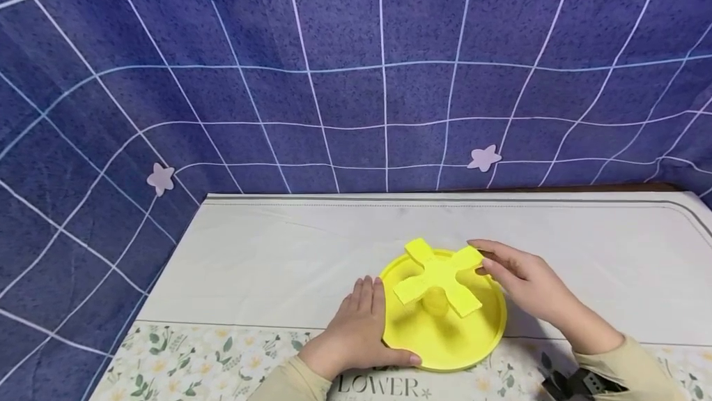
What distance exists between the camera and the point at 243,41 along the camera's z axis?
0.431 meters

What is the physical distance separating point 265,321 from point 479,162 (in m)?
0.469

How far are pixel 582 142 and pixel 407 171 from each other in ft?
1.022

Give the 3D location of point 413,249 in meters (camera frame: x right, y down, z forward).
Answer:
(0.081, 0.075, 0.466)

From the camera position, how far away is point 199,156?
0.652 m

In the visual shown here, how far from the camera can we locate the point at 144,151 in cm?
59.1

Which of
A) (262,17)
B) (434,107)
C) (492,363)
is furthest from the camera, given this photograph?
(434,107)

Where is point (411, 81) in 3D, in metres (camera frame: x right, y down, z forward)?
(0.082, -0.195, 0.473)

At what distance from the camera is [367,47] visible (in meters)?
0.429

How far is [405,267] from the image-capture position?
1.787 ft

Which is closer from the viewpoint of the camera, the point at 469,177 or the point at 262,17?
the point at 262,17

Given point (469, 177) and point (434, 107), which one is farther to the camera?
point (469, 177)

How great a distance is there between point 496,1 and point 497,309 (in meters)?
0.454

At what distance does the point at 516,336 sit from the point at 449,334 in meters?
0.094

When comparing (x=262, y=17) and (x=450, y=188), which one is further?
(x=450, y=188)

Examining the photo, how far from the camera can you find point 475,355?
45.4cm

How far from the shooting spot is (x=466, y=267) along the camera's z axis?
43.6 cm

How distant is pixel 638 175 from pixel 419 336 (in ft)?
1.827

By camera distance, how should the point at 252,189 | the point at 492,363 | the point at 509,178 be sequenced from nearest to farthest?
the point at 492,363 < the point at 509,178 < the point at 252,189

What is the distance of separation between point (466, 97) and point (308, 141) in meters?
0.277

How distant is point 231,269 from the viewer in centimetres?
61.4

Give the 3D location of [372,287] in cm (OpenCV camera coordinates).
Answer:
(2.7, 15.0, 52.7)

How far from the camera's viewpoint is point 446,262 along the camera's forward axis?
17.36 inches
